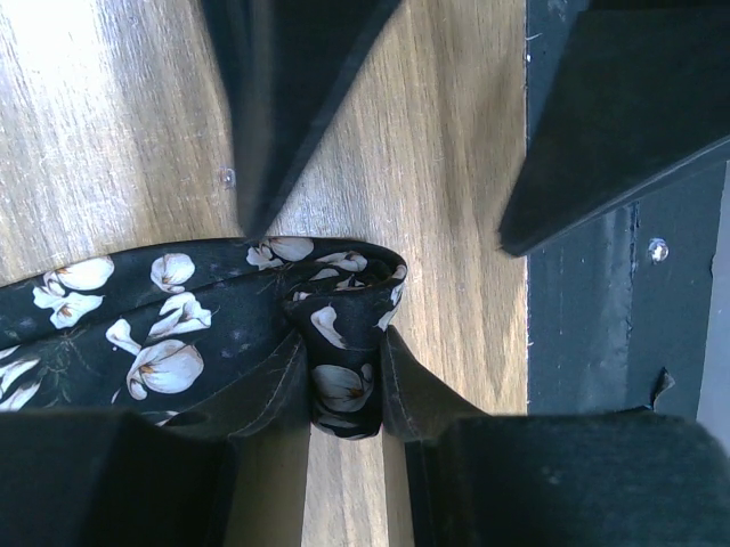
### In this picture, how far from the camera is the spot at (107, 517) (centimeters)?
3.7

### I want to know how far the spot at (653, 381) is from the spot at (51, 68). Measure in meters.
0.287

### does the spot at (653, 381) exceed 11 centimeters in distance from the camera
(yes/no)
yes

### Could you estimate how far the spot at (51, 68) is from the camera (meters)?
0.113

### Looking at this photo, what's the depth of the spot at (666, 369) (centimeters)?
24.0

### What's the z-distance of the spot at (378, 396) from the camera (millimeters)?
121

